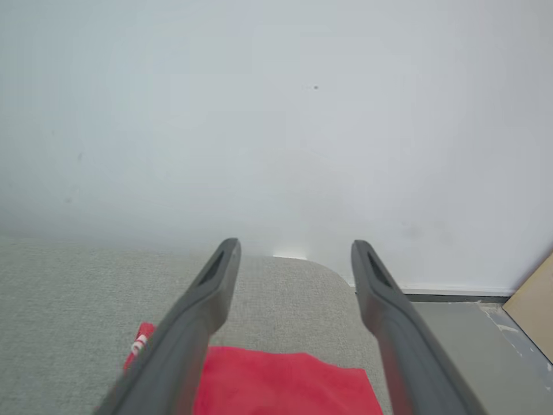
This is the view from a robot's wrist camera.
Report the depth value at the garment near (282, 381). No need to be exact.
=> roughly 24 centimetres
Determine whether the spot at (324, 325) or the spot at (426, 163) is closer to the camera.
=> the spot at (324, 325)
Depth reading at the spot at (272, 276)? No need to be exact.
=> roughly 38 centimetres
how about the spot at (355, 128), is it farther than 70 centimetres from the camera
Write 1 for yes and 0 for no.
=> 0
Next: the spot at (209, 190) or the spot at (261, 346), which is closer to the camera?
=> the spot at (261, 346)
